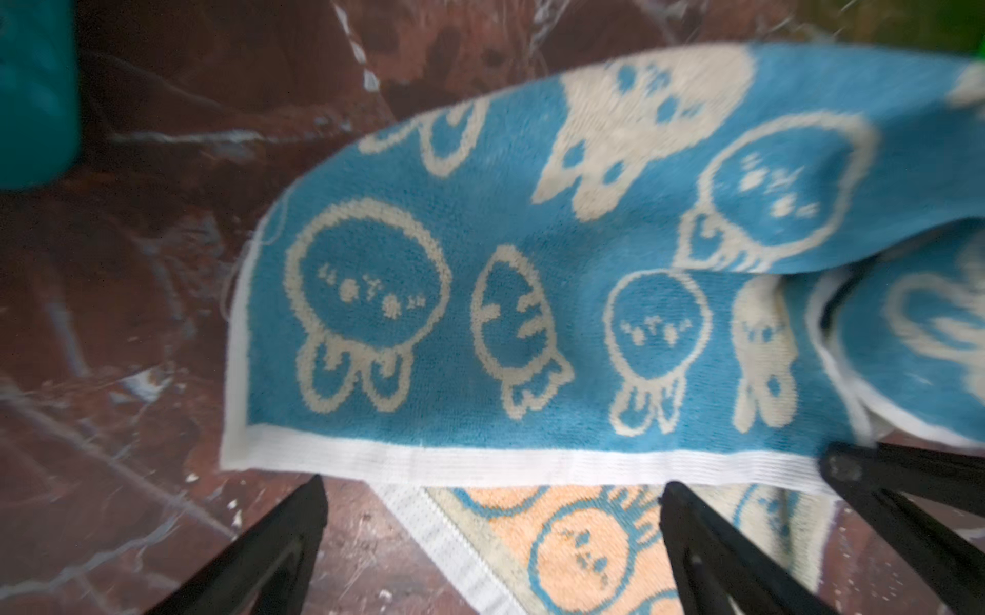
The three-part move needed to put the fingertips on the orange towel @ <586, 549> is 41 millimeters to the right, 64 millimeters down and 26 millimeters forward.
